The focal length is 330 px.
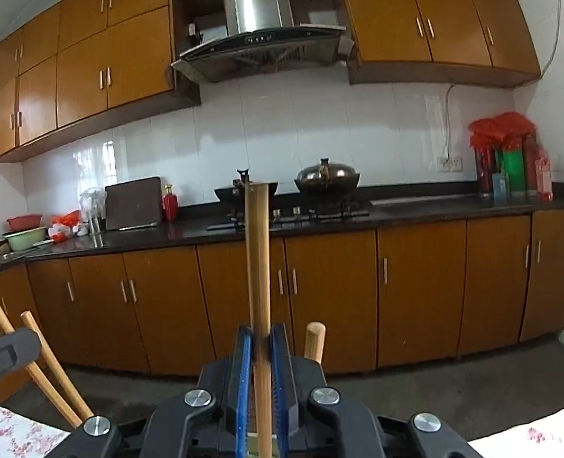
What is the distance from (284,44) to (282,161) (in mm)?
683

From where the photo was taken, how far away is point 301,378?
88 mm

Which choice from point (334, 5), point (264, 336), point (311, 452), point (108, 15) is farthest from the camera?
point (334, 5)

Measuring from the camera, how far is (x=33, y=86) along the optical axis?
4.980ft

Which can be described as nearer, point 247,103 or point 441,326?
point 441,326

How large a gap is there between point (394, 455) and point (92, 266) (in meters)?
1.678

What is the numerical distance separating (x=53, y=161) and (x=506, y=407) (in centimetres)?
313.6

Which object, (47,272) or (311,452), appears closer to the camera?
(311,452)

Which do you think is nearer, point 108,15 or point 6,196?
point 108,15

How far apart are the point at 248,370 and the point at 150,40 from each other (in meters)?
1.831

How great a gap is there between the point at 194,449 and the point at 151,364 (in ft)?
5.557

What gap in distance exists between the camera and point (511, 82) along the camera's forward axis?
4.852 feet

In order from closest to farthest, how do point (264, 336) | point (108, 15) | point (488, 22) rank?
1. point (264, 336)
2. point (488, 22)
3. point (108, 15)

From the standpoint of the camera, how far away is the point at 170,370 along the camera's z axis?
4.846 ft

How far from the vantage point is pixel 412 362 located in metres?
1.372

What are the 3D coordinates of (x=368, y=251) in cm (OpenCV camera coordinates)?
(35.5, 8.7, 130.1)

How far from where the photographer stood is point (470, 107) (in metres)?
1.684

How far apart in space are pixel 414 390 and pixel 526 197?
3.727 ft

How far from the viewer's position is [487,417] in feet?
3.132

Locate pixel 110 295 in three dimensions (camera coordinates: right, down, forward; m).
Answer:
(-0.852, 0.323, 1.438)

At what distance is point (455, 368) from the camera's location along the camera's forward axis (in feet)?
4.392

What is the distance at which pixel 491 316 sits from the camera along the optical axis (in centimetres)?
129.1

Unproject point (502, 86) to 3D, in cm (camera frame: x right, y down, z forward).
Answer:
(142.1, -93.0, 158.8)
